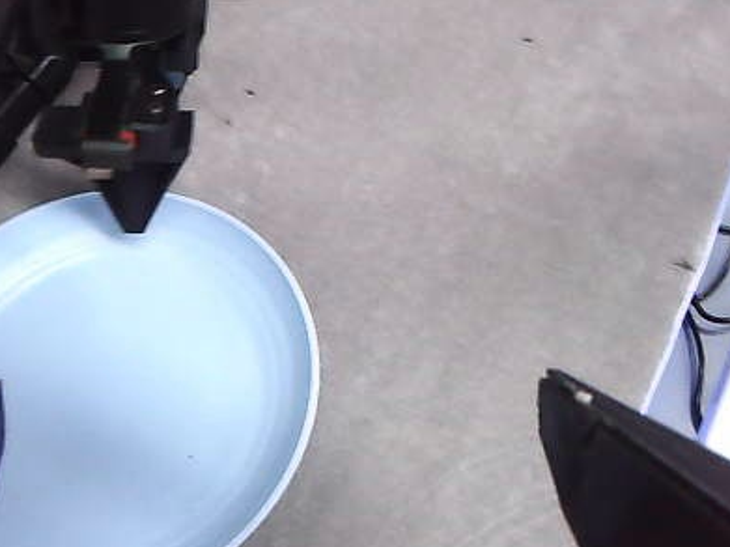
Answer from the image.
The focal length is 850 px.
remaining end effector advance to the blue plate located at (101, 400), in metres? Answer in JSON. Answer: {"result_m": 0.234}
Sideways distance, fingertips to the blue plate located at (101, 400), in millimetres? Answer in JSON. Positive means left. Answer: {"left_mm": 82}
